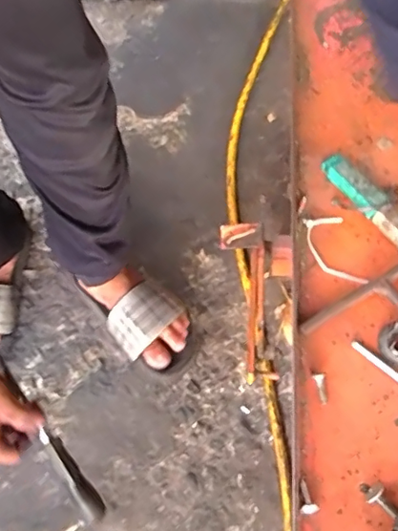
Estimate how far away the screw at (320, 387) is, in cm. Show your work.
Opposite edges: (315, 373), (326, 403)
Physical size ≈ 2.3 cm
Size in the image = √((326 - 315)² + (403 - 373)²) = 32 px
Focal length ≈ 530 px
Distance from the camera = focal length · physical size / size in the image = 530 · 2.3 / 32 = 38.1 cm
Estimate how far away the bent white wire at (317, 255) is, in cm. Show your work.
Opposite edges: (302, 219), (368, 281)
Physical size ≈ 7.4 cm
Size in the image = √((368 - 302)² + (281 - 219)²) = 91 px
Distance from the camera = focal length · physical size / size in the image = 530 · 7.4 / 91 = 43.1 cm
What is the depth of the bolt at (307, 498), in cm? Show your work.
Opposite edges: (300, 480), (317, 512)
Physical size ≈ 2.3 cm
Size in the image = √((317 - 300)² + (512 - 480)²) = 36 px
Distance from the camera = focal length · physical size / size in the image = 530 · 2.3 / 36 = 33.9 cm
